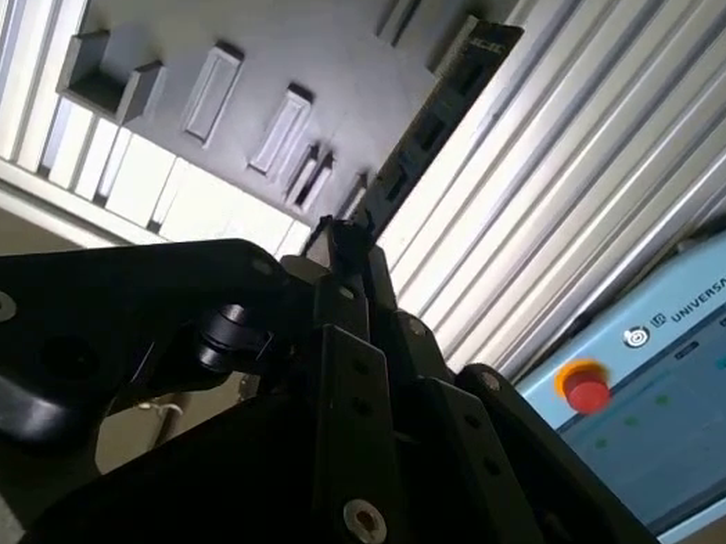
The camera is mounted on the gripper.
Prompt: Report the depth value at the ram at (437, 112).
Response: 15.2cm

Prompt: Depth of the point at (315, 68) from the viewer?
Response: 32.2cm

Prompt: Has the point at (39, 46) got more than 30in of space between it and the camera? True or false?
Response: False

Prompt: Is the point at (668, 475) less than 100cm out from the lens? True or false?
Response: True

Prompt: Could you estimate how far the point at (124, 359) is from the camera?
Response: 7.3cm

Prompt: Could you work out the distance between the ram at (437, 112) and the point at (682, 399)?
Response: 37.0cm

